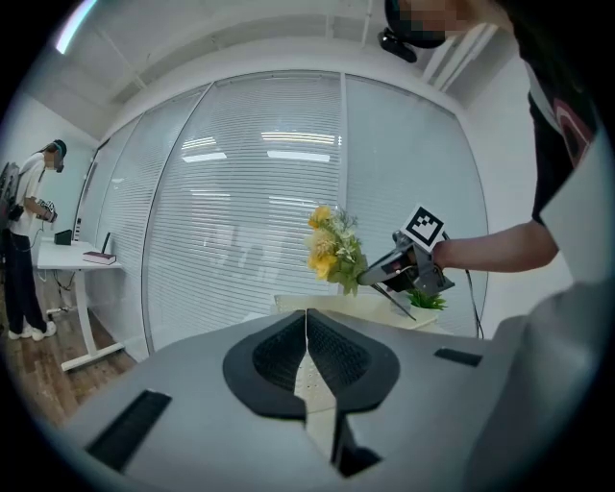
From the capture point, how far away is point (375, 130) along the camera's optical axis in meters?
0.648

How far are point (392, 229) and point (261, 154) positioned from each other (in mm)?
715

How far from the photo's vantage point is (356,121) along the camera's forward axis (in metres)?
0.654

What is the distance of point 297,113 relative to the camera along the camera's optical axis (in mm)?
658

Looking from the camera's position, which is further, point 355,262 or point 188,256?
point 188,256

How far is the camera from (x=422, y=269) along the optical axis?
0.679 ft

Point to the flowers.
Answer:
[331,251]

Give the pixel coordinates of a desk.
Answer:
[77,261]

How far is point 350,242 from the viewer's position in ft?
0.854

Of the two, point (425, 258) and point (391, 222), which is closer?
point (425, 258)

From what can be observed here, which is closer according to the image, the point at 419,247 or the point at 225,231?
the point at 419,247

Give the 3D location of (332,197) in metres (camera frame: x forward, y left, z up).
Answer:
(0.605, -0.114, 0.200)

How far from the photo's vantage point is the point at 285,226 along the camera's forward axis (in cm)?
59.6

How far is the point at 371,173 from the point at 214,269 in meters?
0.853

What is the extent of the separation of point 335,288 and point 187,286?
0.694 m

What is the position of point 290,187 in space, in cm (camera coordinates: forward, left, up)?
(61.2, 7.0, 24.6)

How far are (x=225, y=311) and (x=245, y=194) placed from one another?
0.538m

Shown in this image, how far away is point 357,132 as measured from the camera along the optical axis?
2.121 ft

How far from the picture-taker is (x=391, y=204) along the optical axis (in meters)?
0.608
